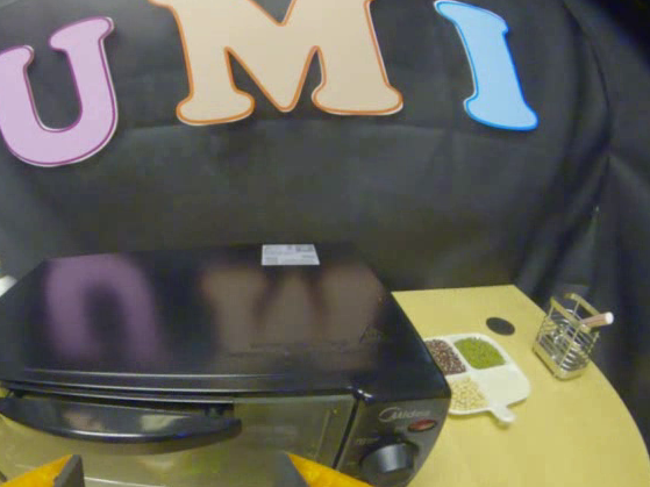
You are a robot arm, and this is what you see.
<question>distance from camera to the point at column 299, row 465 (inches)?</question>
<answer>Roughly 4.6 in.</answer>
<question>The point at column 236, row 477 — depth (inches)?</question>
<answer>Roughly 7.2 in.</answer>
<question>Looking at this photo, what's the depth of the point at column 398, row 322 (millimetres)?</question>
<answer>Roughly 231 mm.</answer>
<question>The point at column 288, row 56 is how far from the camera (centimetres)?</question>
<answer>Roughly 52.8 cm.</answer>
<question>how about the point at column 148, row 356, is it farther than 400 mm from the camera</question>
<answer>No.</answer>
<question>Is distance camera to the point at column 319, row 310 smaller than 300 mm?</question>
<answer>Yes.</answer>
